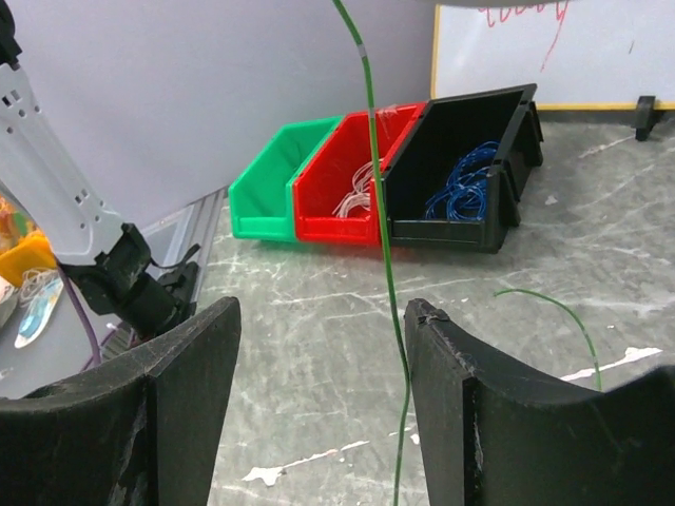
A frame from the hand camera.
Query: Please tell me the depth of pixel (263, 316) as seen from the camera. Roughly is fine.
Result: 52 centimetres
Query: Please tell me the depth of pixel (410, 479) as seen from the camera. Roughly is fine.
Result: 32 centimetres
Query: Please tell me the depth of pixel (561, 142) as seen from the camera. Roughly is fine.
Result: 49 centimetres
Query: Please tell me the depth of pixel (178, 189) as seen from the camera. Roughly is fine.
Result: 81 centimetres
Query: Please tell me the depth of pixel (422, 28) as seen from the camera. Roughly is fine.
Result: 66 centimetres
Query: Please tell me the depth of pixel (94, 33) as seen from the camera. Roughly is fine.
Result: 65 centimetres
